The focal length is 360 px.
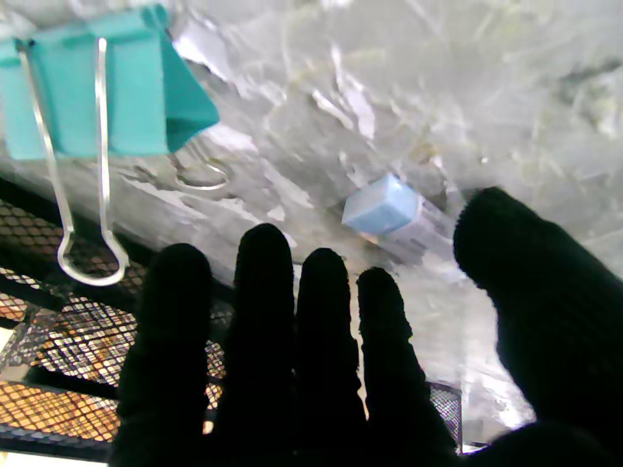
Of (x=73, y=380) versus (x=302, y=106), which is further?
(x=73, y=380)

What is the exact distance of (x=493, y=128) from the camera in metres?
0.080

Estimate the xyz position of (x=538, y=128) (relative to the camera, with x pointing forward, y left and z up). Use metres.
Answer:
(0.077, -0.052, 0.024)

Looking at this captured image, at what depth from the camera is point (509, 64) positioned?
6.7 centimetres

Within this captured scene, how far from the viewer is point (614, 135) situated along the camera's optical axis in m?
0.075

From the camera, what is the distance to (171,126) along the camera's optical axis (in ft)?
0.255

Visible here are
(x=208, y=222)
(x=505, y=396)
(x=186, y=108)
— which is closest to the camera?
(x=186, y=108)

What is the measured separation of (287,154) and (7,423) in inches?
7.47

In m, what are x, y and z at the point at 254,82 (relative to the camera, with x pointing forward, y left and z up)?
(0.084, 0.013, 0.035)

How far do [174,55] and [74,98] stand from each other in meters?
0.026

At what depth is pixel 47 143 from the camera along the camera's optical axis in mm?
85

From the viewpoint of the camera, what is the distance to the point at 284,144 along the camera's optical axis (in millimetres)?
100

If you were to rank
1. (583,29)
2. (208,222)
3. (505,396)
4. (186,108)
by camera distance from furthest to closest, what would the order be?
(505,396), (208,222), (186,108), (583,29)

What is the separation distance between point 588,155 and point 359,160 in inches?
2.22

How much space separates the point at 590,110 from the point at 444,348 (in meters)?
0.196

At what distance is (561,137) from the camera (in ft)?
0.257

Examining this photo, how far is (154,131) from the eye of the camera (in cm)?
7.5

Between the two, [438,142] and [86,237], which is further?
[86,237]

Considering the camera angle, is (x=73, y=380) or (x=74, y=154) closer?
(x=74, y=154)

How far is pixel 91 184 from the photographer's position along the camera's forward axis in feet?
0.462

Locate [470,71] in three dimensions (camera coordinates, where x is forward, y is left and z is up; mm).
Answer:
(70, -33, 33)

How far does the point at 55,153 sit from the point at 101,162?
0.017 meters
